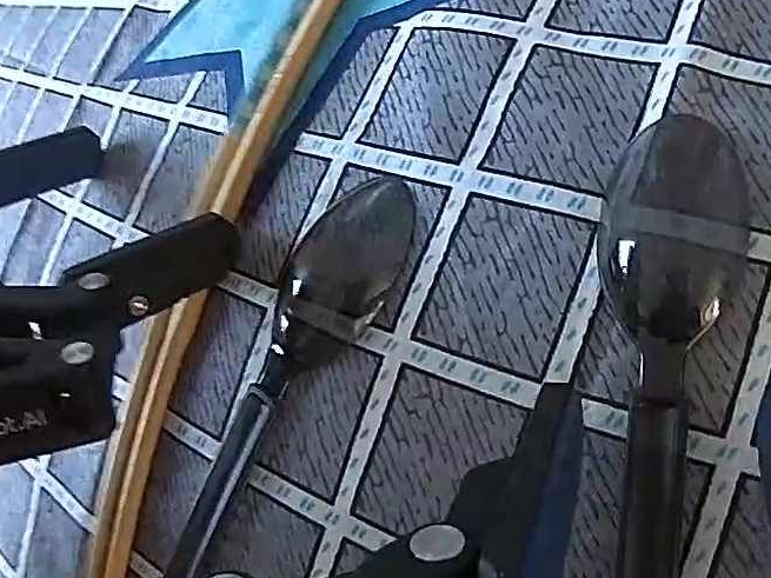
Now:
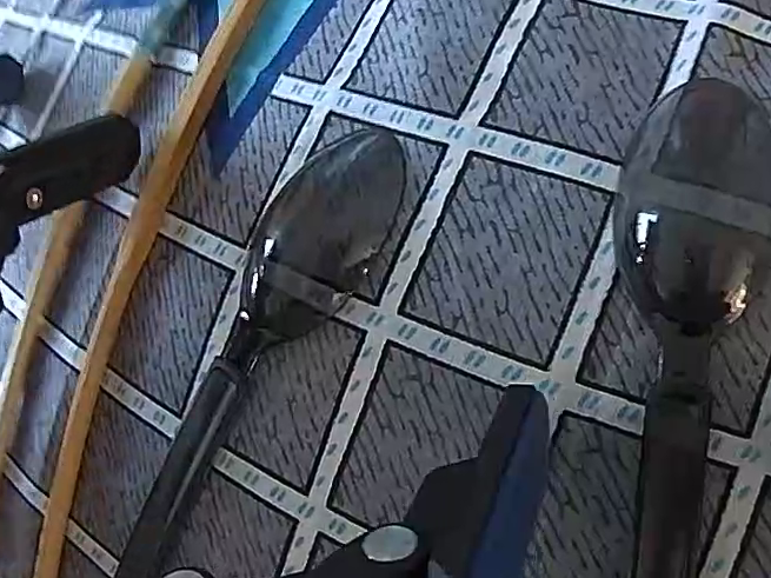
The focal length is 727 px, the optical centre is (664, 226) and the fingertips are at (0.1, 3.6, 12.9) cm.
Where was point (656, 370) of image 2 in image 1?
[638, 379]
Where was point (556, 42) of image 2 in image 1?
[543, 90]
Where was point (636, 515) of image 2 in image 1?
[622, 510]
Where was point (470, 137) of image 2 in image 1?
[470, 179]
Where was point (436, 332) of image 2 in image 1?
[444, 354]
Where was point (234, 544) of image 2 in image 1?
[268, 552]
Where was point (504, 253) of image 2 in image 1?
[502, 281]
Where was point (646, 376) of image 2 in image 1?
[629, 384]
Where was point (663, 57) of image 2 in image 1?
[639, 97]
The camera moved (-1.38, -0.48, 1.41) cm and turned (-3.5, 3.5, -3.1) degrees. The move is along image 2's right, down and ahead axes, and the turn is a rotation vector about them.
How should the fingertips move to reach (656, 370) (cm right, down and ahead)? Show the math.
Same point in image 1: (638, 379)
Lens distortion: small
Without the rotation = (638, 379) rotated by (3.5, -3.5, 3.1) degrees = (587, 331)
Shift in x = 587 - 656 = -69 px
Pixels from centre = 587 - 664 = -77 px
Depth = (focal length * move right - pixels from centre * move ahead) / shift = (727 * (-1.38) - (-77) * 1.41) / (-69) = (-1003.26 - (-108.57)) / (-69) = -894.69 / (-69) = 13.0 cm
Right of the camera = (x - centre x) * depth / focal length = (656 - 664) * 13.0 / 727 = -0.1 cm
Down from the camera = (y - centre y) * depth / focal length = (370 - 226) * 13.0 / 727 = 2.6 cm
Offset = (right, down, depth) - fingertips = (-0.1, 2.6, 13.0) - (0.1, 3.6, 12.9) = (-0.2, -1.0, 0.1) cm
Between the fingers? maybe
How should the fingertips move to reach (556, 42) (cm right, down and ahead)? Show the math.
Same point in image 1: (543, 90)
Lens distortion: small
Without the rotation = (543, 90) rotated by (3.5, -3.5, 3.1) degrees = (504, 34)
Shift in x = 504 - 556 = -52 px
Pixels from centre = 504 - 664 = -160 px
Depth = (focal length * move right - pixels from centre * move ahead) / shift = (727 * (-1.38) - (-160) * 1.41) / (-52) = (-1003.26 - (-225.6)) / (-52) = -777.66 / (-52) = 15.0 cm
Right of the camera: about -2.3 cm
Down from the camera: about -3.9 cm
Offset = (right, down, depth) - fingertips = (-2.3, -3.9, 15.0) - (0.1, 3.6, 12.9) = (-2.4, -7.5, 2.1) cm
Between the fingers? no
